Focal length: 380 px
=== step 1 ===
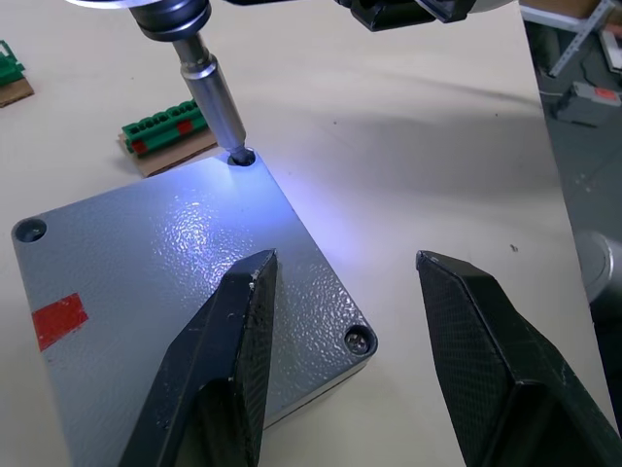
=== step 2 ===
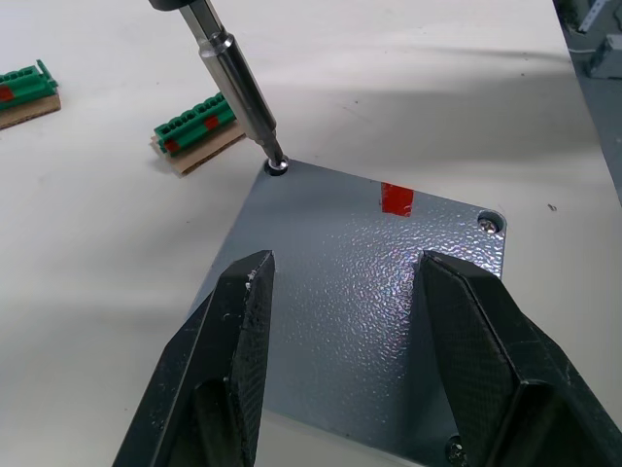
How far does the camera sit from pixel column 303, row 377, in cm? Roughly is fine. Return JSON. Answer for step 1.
{"value_cm": 9}
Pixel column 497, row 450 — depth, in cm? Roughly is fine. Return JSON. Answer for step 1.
{"value_cm": 6}
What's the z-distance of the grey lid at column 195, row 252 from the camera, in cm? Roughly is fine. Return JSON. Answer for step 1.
{"value_cm": 11}
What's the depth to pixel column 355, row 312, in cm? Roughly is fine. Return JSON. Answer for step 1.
{"value_cm": 11}
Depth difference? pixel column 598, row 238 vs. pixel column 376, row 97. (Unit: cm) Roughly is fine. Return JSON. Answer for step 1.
{"value_cm": 9}
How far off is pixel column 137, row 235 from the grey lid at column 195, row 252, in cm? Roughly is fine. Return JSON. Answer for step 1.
{"value_cm": 2}
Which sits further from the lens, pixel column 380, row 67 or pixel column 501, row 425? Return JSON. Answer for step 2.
{"value": "pixel column 380, row 67"}
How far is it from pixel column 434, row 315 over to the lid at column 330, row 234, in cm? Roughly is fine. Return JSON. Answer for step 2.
{"value_cm": 3}
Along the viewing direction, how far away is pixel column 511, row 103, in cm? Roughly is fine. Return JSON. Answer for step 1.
{"value_cm": 25}
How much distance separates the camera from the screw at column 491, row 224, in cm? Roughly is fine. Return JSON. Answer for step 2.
{"value_cm": 11}
